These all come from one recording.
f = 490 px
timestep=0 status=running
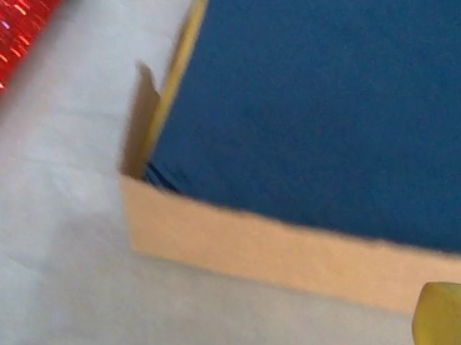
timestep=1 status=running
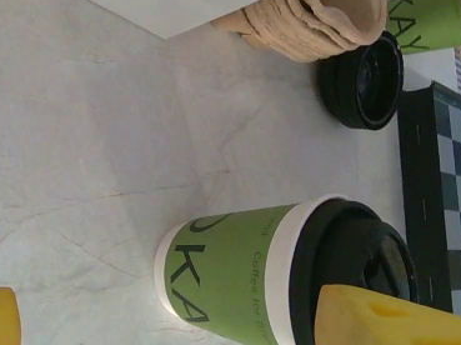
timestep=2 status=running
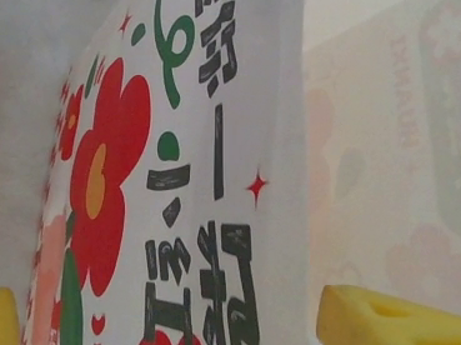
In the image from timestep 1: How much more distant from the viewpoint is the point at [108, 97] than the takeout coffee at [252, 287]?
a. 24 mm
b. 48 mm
b
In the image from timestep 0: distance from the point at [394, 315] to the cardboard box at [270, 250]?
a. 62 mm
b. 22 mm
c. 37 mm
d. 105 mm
a
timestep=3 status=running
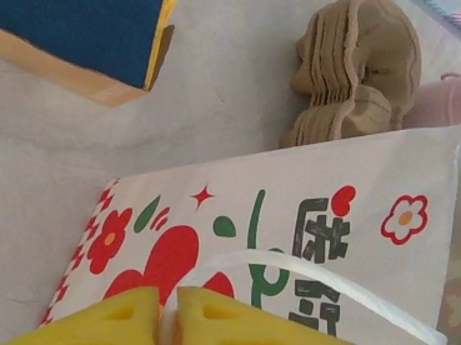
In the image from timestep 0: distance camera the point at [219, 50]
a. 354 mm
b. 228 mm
b
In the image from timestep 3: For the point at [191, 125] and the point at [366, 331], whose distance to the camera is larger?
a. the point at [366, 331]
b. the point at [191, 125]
b
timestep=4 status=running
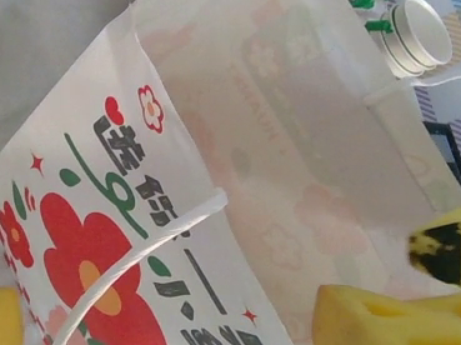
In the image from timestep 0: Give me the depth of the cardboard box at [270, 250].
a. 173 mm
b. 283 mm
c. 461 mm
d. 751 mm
a
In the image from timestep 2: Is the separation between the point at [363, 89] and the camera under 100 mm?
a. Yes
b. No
b
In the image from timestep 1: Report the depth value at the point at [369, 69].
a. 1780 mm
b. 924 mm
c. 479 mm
c
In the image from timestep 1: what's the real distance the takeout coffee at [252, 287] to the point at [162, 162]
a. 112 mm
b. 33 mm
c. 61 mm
a
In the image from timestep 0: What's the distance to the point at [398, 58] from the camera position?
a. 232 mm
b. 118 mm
a
